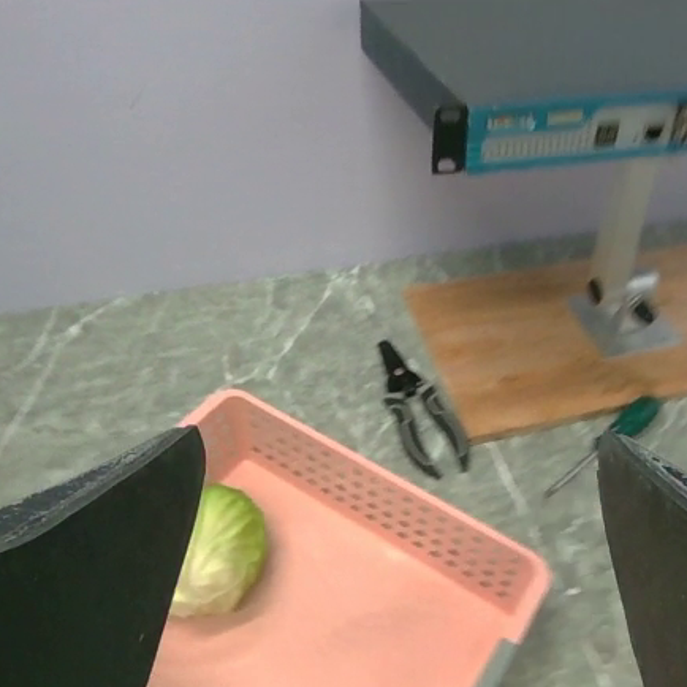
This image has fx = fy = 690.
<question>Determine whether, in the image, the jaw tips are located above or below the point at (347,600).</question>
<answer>Above.</answer>
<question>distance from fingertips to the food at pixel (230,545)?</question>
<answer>~359 mm.</answer>
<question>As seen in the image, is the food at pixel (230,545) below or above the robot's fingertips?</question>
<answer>Below.</answer>
